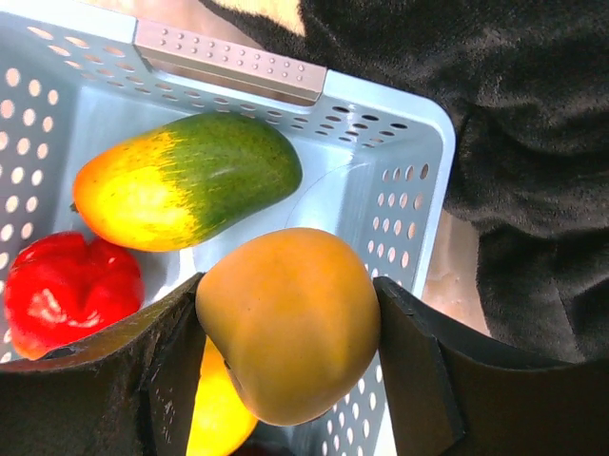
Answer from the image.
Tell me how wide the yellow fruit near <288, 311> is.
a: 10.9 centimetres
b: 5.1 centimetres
b
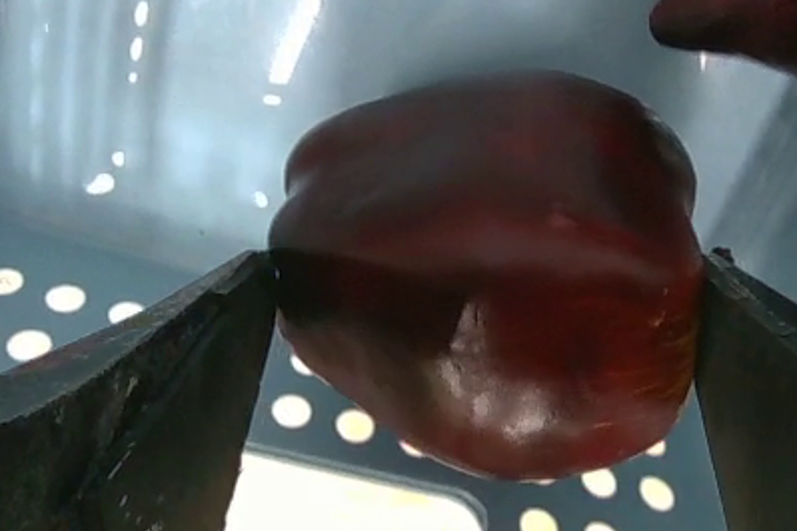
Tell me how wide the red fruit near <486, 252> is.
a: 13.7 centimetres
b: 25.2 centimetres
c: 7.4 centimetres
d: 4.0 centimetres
c
